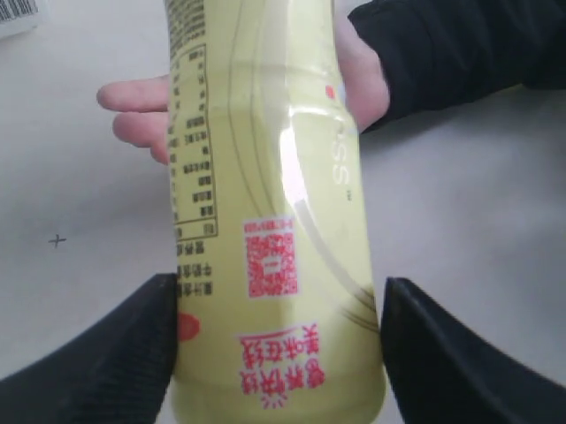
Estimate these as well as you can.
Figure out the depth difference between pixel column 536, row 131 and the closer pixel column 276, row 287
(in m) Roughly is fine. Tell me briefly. Roughly 0.36 metres farther from the camera.
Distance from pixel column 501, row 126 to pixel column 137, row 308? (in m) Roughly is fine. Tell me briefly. About 0.45 metres, straight-line.
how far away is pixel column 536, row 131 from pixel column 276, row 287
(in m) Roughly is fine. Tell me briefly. Approximately 0.46 metres.
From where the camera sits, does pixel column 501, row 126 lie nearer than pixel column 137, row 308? Nope.
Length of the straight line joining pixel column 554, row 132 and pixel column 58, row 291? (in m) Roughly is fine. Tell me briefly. Just about 0.49 metres.
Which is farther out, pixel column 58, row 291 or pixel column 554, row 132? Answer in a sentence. That would be pixel column 554, row 132.
